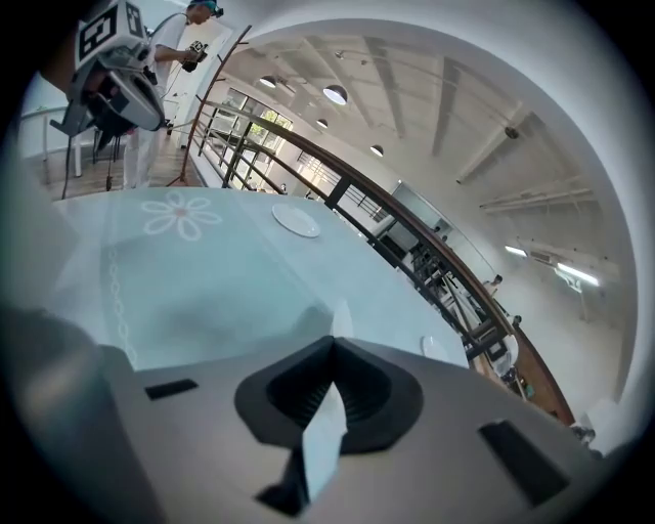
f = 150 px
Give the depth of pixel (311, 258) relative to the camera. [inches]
Roughly 14.1 inches.
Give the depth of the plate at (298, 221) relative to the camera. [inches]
Roughly 17.5 inches.
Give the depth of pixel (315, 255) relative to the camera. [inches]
Roughly 14.9 inches.
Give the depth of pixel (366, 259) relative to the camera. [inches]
Roughly 21.9 inches.
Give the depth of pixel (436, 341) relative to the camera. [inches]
Roughly 16.4 inches.
